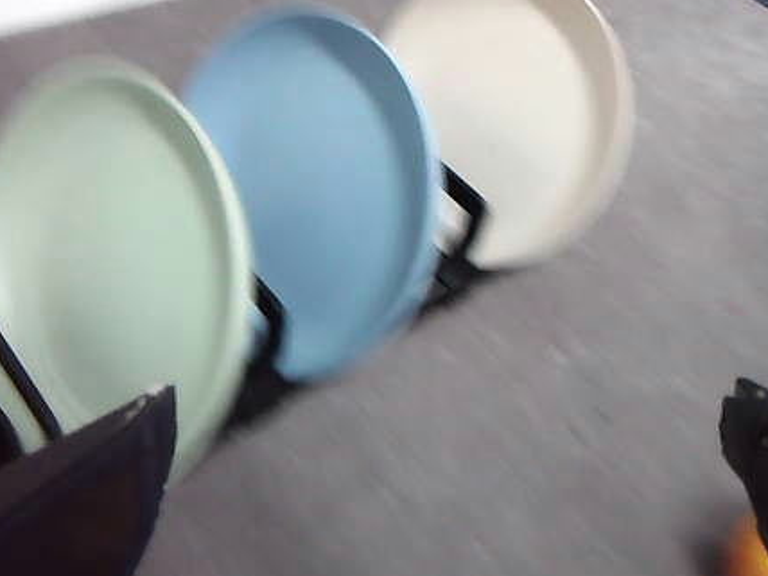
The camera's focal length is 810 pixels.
The approach-axis offset between the TCP and the light blue plate @ (304, 101) is 0.369 m.
The Euclidean distance from the gripper fingertips to the green plate @ (108, 243) is 0.361 m.
Relative to the jaws, the side-to-side position of the light blue plate @ (304, 101) is 0.089 m to the left.
